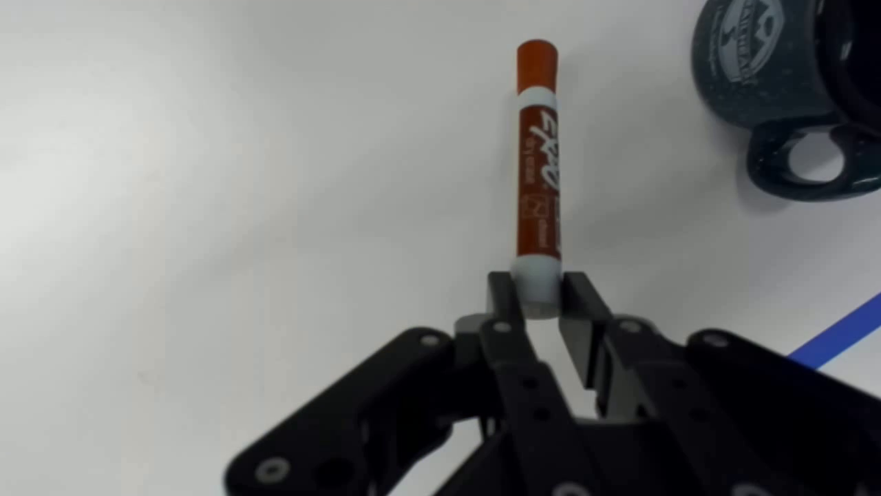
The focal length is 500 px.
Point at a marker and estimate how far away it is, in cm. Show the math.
Location: (537, 262)
Edges: (518, 179), (559, 179)
Span in pixels = 559 − 518 = 41 px
True span ≈ 1.5 cm
Depth = focal length × true span / span in pixels = 500 × 1.5 / 41 = 18.3 cm
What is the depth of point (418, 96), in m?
0.270
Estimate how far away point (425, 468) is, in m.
0.319
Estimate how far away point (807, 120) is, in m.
0.234
